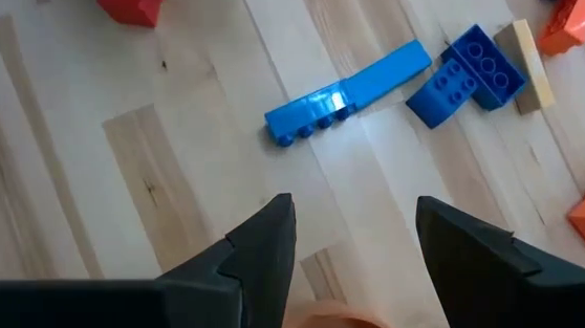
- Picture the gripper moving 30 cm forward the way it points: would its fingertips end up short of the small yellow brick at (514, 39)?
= no
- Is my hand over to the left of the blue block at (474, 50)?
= yes
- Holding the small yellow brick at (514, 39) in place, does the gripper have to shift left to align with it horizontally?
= no
